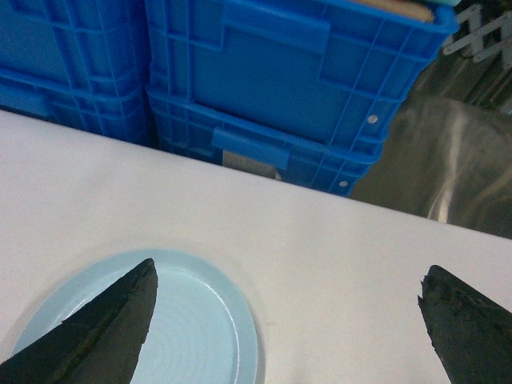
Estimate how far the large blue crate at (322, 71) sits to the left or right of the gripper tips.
Right 5.1 cm
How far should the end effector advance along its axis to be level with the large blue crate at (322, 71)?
28.2 cm
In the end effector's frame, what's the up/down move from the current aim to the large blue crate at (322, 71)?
Up 1.8 cm
